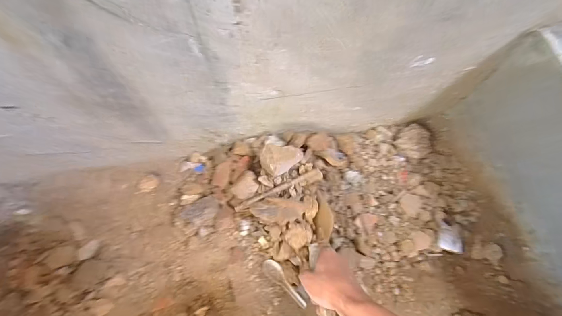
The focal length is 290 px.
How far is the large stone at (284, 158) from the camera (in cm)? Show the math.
Edge pixels: (259, 156), (303, 156)
True size across the view ≈ 8.5 cm
Size in the image = 303 − 259 = 44 px
Depth = focal length × true size ÷ size in the image = 290 × 8.5 ÷ 44 = 56.0 cm
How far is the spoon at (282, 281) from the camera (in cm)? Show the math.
Edge pixels: (264, 261), (307, 304)
True size across the view ≈ 12.4 cm
Size in the image = √((307 − 264)² + (304 − 261)²) = 61 px
Depth = focal length × true size ÷ size in the image = 290 × 12.4 ÷ 61 = 59.0 cm
